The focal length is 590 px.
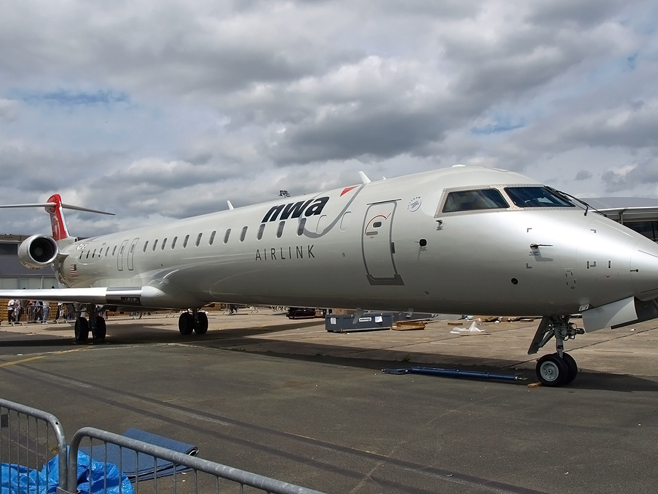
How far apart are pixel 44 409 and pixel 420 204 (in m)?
6.37

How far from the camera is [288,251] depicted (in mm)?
12153

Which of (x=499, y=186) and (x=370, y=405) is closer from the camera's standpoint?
(x=370, y=405)

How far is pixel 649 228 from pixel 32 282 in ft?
166

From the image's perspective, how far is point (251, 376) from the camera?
10335 mm

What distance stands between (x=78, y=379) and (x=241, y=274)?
4471mm

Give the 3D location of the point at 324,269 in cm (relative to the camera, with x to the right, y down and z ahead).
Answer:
(-8, 44, 1134)

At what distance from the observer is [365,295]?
10.9 m

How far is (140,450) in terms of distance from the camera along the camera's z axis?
9.75 ft

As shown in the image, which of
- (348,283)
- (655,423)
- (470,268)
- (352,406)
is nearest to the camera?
(655,423)

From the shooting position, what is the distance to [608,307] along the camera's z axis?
8.09 m

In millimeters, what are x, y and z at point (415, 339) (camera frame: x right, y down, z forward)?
(2541, 2715, 17222)

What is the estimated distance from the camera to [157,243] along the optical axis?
689 inches

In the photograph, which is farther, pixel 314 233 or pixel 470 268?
pixel 314 233

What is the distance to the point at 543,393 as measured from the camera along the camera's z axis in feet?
26.8

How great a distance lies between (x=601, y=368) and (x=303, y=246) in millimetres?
5940

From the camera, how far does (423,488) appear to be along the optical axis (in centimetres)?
451

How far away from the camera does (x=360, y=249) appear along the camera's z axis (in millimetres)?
10552

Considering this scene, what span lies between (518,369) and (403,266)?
9.56ft

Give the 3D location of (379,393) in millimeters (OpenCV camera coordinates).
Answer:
(732, 2121, 8473)

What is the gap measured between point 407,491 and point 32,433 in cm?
438

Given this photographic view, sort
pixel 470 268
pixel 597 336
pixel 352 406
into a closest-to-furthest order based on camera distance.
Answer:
pixel 352 406
pixel 470 268
pixel 597 336

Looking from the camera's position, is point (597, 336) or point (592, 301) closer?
point (592, 301)
